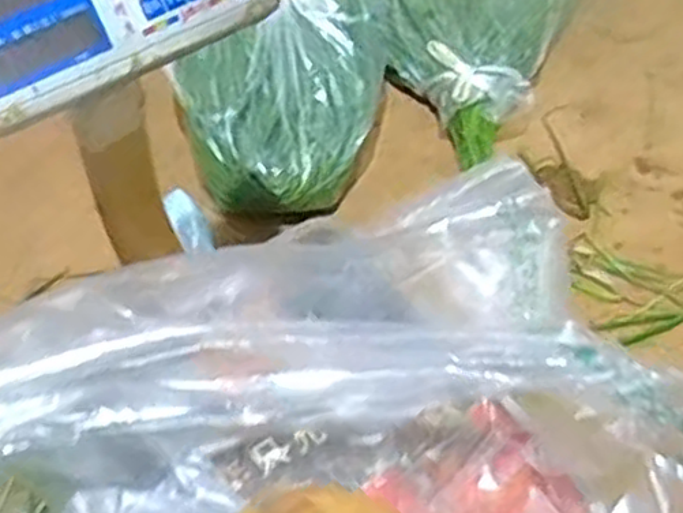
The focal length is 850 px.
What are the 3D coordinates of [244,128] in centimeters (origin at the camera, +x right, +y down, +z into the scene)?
(-11.4, -14.8, 99.6)

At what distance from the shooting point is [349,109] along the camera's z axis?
1030 millimetres

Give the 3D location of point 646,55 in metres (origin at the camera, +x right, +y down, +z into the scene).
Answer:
(0.381, -0.255, 1.185)

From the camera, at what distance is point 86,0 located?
538 mm

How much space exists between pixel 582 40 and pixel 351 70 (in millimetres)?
338

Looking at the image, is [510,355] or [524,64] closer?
[510,355]

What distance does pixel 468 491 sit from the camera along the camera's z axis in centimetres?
60.4

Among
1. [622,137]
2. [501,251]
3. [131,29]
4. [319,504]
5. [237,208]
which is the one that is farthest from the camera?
[622,137]

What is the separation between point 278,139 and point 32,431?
2.109ft

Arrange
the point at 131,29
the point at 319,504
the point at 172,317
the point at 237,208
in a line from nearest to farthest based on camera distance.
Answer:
the point at 319,504, the point at 172,317, the point at 131,29, the point at 237,208

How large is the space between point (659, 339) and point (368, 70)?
43.4cm

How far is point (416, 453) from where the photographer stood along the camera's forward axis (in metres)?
0.623

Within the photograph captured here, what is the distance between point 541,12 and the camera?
1.138m

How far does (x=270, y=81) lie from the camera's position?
3.376 feet

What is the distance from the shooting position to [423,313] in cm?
59.4

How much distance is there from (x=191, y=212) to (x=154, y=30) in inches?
17.77

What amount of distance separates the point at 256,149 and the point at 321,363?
56.6 cm

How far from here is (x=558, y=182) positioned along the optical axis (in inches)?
42.35

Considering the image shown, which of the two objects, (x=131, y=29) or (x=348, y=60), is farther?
(x=348, y=60)

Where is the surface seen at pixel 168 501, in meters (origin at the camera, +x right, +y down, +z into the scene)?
(-0.117, 0.166, 0.564)

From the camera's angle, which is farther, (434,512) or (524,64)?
(524,64)

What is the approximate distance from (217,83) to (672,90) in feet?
1.898

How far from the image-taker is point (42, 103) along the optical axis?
0.529 m
